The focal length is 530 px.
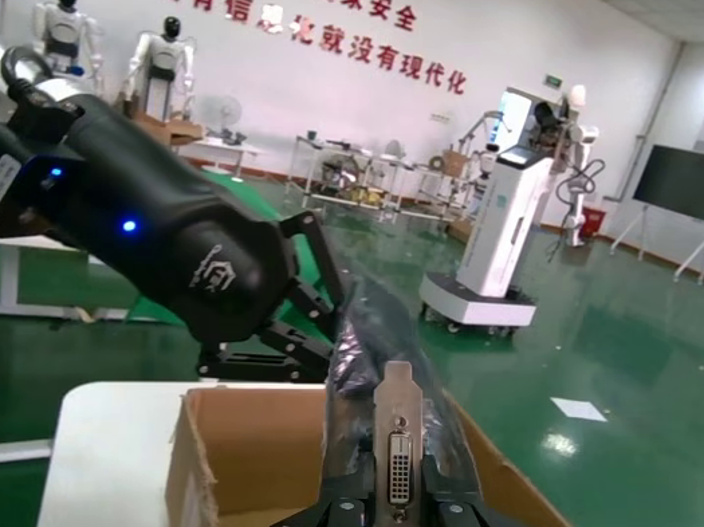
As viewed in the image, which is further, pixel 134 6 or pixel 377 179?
pixel 377 179

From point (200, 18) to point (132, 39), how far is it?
74.3cm

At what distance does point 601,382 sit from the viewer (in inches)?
123.02

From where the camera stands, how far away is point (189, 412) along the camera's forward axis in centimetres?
50.1

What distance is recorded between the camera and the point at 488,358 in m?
3.07

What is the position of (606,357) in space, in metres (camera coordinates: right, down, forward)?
(1.796, 0.663, 3.618)

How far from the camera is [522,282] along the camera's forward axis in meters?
5.08

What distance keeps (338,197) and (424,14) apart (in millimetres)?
2551

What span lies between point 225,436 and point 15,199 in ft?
1.32

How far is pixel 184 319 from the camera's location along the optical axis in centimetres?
29.3

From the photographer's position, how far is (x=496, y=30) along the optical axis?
687.3 cm

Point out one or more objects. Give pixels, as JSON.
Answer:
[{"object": "graphics card", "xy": [396, 453]}]

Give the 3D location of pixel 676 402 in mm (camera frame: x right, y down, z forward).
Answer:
(1998, 859, 3126)

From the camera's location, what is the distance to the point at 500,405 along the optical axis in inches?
99.87

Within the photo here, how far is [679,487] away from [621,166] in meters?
6.88

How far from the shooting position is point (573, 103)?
3.15 meters

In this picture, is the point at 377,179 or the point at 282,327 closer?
the point at 282,327

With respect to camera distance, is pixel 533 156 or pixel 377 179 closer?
pixel 533 156
